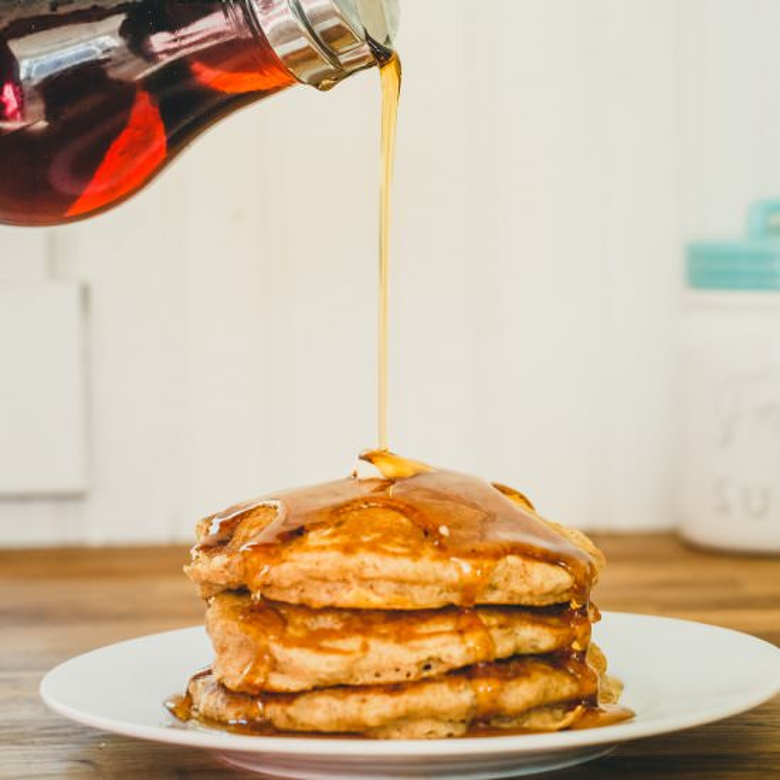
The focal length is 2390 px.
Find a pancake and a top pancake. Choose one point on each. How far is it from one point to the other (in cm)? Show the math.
Pancake: pixel (416, 702), depth ≈ 65.4 cm
Top pancake: pixel (396, 546), depth ≈ 66.1 cm
Offset across the image ≈ 4.3 cm
Depth offset = 66.1 - 65.4 = 0.7 cm
Straight-line distance = √(offset across the image² + depth offset²) = √(4.3² + 0.7²) = 4.4 cm
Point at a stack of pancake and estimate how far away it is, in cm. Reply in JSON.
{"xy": [394, 609], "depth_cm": 66.4}
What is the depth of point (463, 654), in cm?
65.5
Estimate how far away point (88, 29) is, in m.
0.740
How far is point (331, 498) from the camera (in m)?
0.693
